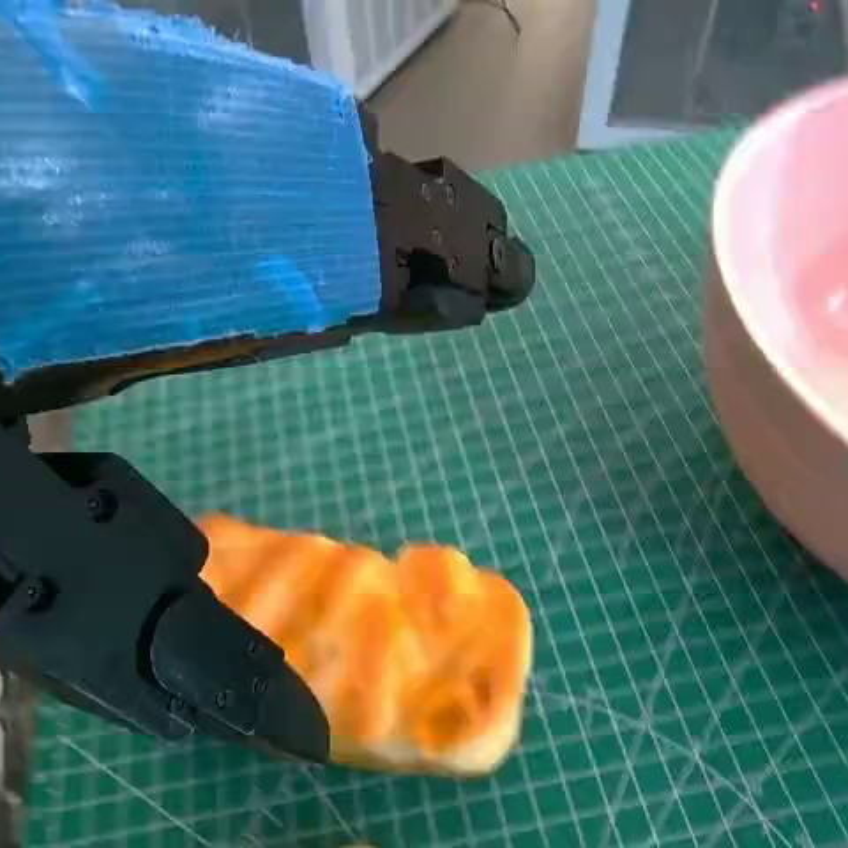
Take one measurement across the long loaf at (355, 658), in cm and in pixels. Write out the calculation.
Actual span ≈ 5.6 cm
Endpoints: (342, 762), (371, 548)
Apparent span = sqrt((371 - 342)^2 + (762 - 548)^2) = 216 px
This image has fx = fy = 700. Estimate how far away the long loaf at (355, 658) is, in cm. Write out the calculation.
Distance from the camera = focal length * actual span / apparent span = 700 * 5.6 / 216 = 18.1 cm
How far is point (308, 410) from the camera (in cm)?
28.3
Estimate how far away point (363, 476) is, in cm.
26.1
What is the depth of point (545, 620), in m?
0.221
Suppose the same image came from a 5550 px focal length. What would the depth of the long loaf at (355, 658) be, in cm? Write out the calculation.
Distance from the camera = focal length * actual span / apparent span = 5550 * 5.6 / 216 = 143.9 cm
